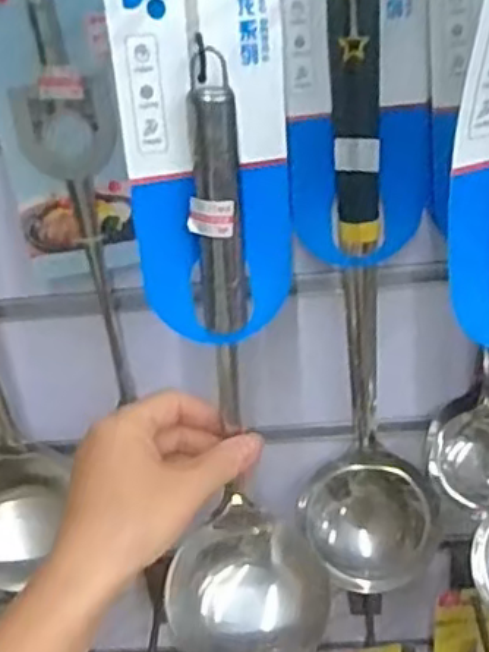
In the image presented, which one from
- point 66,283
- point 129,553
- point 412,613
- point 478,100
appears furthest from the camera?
point 412,613

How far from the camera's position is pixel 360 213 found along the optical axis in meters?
0.458

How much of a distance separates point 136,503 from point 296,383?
0.178 meters

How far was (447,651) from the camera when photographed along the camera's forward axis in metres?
0.571

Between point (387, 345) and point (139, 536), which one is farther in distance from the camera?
point (387, 345)

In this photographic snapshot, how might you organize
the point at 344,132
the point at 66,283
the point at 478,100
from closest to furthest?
the point at 478,100 → the point at 344,132 → the point at 66,283

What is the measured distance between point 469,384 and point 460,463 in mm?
54

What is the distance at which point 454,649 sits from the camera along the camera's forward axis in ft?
1.869

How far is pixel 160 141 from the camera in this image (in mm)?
373

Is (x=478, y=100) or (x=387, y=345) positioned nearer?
(x=478, y=100)

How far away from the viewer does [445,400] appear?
0.516m

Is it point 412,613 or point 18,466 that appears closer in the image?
point 18,466

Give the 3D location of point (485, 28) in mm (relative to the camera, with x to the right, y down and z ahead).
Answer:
(84, -102, 302)

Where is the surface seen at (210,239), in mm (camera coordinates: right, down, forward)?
(-16, -39, 388)

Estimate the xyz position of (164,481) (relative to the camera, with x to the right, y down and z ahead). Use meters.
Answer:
(-0.038, 0.075, 0.385)

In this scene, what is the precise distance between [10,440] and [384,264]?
26.2 cm

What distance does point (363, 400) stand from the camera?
0.516 meters

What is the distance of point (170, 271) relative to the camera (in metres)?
0.391

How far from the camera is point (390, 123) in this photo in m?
0.444

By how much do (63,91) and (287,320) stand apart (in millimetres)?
178

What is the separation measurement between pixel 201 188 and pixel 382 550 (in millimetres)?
272

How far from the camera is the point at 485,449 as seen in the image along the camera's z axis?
486 mm

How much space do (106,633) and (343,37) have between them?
1.562 ft
